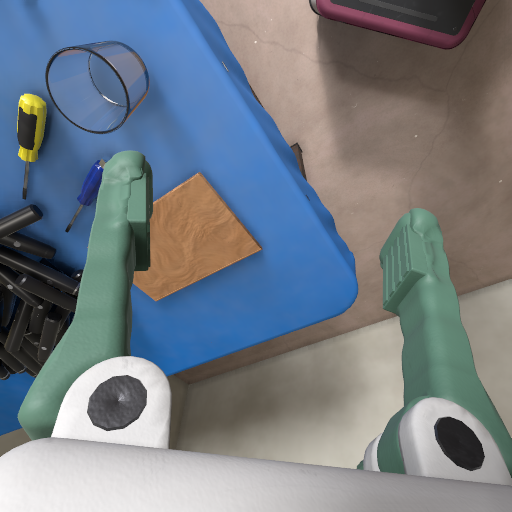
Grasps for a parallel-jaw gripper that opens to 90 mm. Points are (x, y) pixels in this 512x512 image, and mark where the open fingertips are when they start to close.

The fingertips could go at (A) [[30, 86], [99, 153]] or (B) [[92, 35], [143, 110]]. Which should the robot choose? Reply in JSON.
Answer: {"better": "B", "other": "misses"}

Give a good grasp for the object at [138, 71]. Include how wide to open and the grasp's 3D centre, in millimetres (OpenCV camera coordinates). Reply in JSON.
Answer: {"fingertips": [[94, 34], [143, 111]], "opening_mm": 90, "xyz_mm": [-165, -220, 383]}

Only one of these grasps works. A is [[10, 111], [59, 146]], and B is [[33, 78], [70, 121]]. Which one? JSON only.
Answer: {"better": "A", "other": "slips"}

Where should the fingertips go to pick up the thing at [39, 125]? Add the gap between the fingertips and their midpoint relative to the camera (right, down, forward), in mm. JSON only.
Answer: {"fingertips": [[16, 118], [54, 137]], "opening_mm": 48, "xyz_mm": [-298, -172, 424]}

